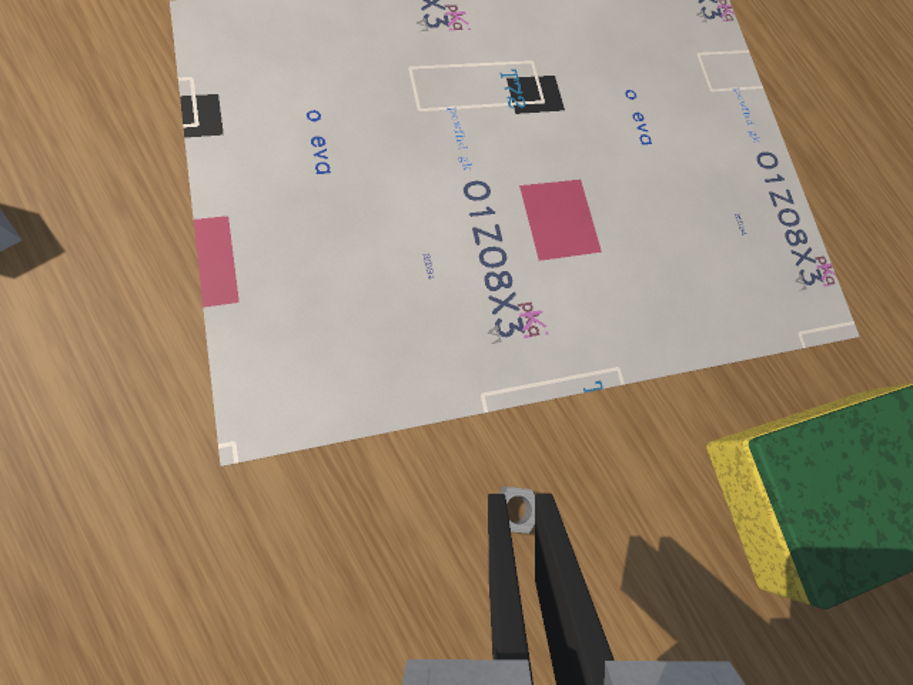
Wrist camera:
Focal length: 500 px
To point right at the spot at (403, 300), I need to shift 0.041m to the left and 0.053m up.
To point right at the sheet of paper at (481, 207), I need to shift 0.008m to the left and 0.094m up.
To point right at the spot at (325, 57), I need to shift 0.081m to the left and 0.165m up.
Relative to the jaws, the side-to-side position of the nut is 0.010m to the right.
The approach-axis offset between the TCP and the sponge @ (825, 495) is 0.072m.
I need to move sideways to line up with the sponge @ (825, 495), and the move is 0.121m to the right.
